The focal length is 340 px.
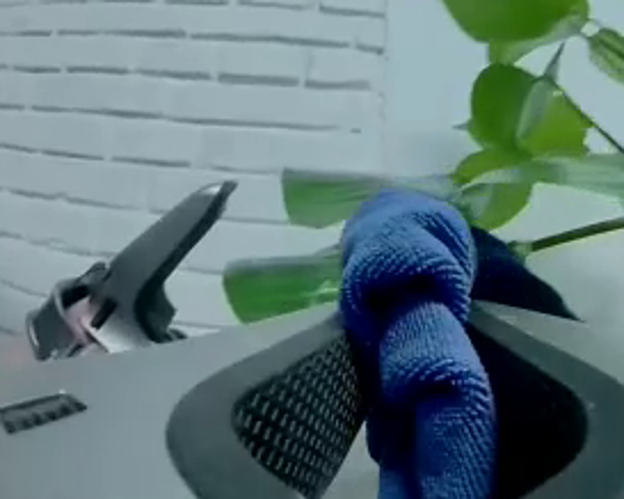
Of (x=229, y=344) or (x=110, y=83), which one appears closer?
(x=229, y=344)

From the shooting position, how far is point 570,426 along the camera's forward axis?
0.057 meters

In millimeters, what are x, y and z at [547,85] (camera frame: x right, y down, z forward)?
(172, -113, 194)

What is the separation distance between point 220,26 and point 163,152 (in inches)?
8.41

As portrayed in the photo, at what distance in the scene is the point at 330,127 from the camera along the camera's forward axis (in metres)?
0.462

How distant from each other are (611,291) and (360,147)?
1.471 feet

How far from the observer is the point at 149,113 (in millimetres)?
485

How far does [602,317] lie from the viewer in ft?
1.388

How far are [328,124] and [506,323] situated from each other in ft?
1.392

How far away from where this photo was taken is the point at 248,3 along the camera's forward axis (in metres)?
0.476

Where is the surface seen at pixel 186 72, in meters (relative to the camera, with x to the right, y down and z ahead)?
(-0.202, -0.248, 0.482)

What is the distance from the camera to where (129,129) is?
1.601 feet

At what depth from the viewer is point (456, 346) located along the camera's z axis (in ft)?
0.260

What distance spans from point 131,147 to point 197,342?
0.486m

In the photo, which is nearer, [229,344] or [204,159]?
[229,344]

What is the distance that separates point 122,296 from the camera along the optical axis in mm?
203

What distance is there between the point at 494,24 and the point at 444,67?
314 millimetres

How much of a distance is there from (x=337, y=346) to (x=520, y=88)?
22.0 cm

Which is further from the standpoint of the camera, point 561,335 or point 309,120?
point 309,120

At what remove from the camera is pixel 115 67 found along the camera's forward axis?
1.616 feet

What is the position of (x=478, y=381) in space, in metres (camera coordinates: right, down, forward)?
(0.036, 0.032, 0.075)
